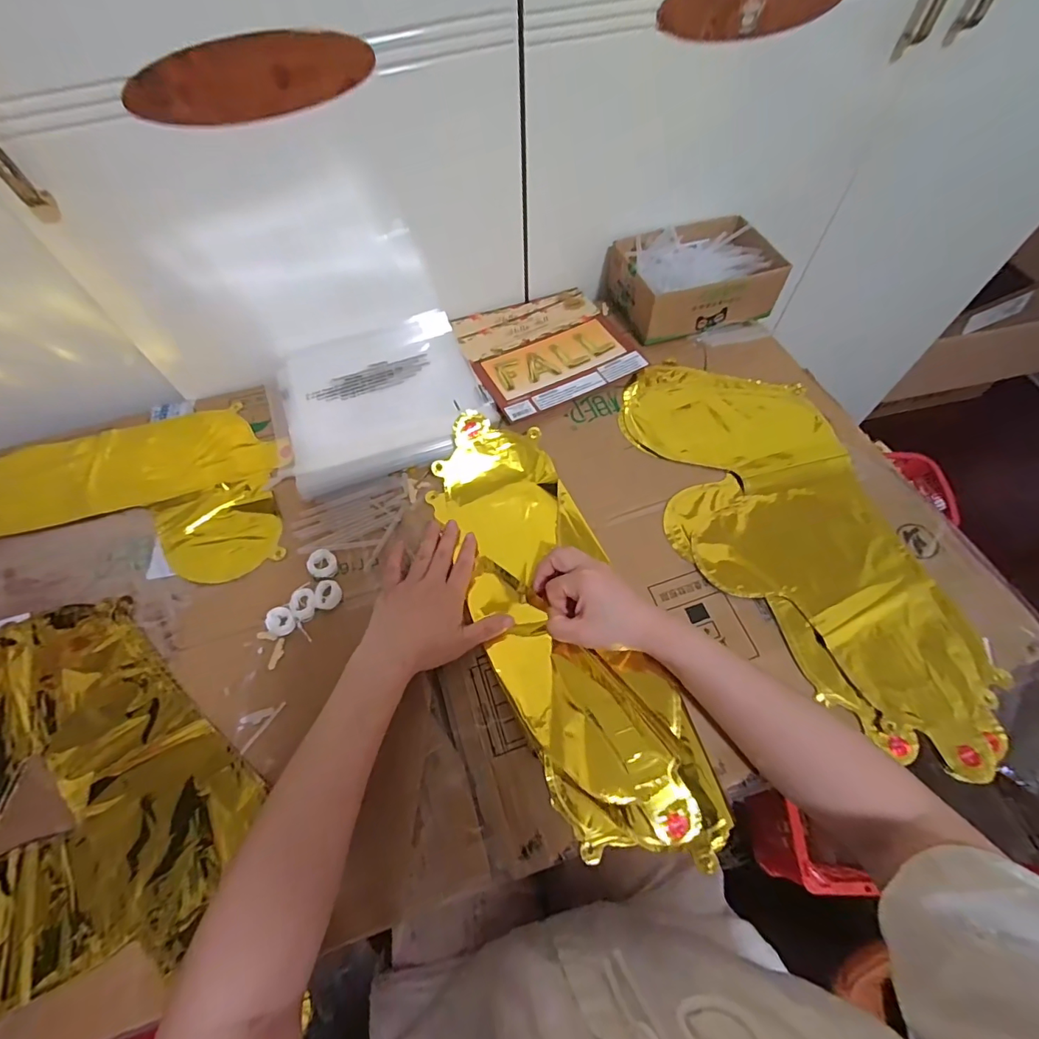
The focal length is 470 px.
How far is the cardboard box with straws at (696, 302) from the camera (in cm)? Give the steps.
Endpoints: (605, 299), (785, 259)
Actual size ≈ 23.9 cm
Apparent size = √((785 - 605)² + (299 - 259)²) = 184 px
Distance = focal length · actual size / apparent size = 470 · 23.9 / 184 = 61.0 cm
